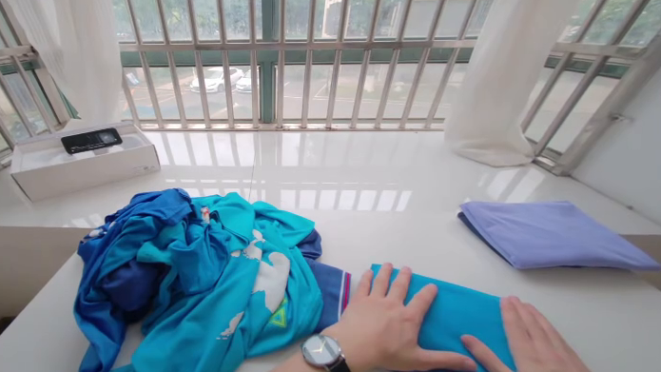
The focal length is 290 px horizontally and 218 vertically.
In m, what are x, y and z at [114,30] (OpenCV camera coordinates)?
(-0.677, -0.649, 0.734)

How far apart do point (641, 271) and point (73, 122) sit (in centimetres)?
160.8

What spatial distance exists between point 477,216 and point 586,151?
57.6 centimetres

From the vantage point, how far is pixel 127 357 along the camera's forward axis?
0.342 meters

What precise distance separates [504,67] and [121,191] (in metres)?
1.259

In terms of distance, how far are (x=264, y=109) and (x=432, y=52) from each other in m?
0.652

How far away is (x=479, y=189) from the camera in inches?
56.78

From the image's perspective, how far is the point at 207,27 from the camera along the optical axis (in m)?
0.867

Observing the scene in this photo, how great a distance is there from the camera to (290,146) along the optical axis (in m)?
1.279

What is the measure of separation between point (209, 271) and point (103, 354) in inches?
6.15

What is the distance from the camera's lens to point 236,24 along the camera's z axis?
2.988 feet

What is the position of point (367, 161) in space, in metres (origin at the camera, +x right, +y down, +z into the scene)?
(0.154, -0.152, 1.415)

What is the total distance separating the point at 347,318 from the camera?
406 millimetres

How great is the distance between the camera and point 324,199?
158.0 centimetres

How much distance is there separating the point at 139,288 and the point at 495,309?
0.460 meters

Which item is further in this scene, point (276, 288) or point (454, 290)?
point (454, 290)

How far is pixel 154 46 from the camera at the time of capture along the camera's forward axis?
85.0cm

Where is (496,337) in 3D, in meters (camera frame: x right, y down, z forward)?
(0.185, 0.232, 0.441)

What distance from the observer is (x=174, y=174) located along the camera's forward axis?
1.382 m

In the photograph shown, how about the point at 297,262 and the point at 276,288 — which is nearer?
the point at 276,288
